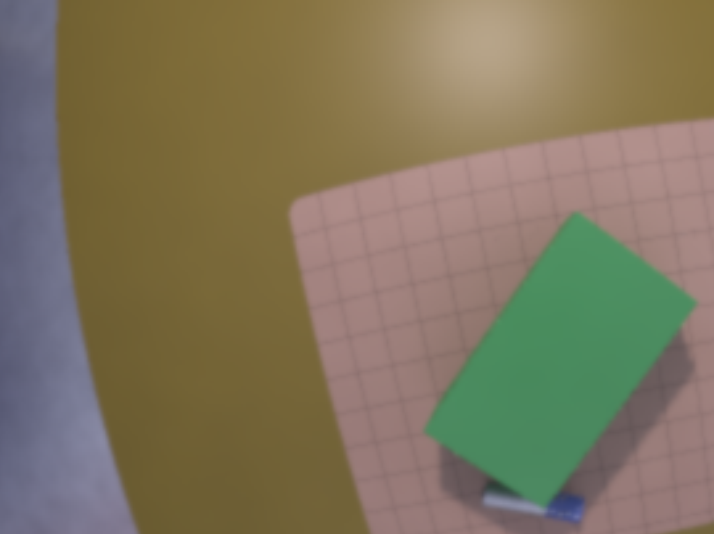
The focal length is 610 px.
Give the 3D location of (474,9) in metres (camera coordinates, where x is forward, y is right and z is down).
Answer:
(0.371, 0.065, -0.170)

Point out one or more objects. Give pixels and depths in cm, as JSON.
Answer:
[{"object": "box", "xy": [559, 360], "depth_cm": 29.7}, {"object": "battery", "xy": [559, 508], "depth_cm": 34.2}]

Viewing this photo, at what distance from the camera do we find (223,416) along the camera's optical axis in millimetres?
420

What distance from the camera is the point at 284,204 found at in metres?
0.40

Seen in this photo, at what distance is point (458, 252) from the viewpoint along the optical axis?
37.4 centimetres

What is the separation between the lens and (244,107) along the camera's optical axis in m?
0.41

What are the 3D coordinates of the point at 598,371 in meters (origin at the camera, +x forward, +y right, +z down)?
(0.291, 0.124, 0.052)

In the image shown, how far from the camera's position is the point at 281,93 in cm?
40.4

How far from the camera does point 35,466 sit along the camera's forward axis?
4.626ft

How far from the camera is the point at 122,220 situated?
43.7 centimetres

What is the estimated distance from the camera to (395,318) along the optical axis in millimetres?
385
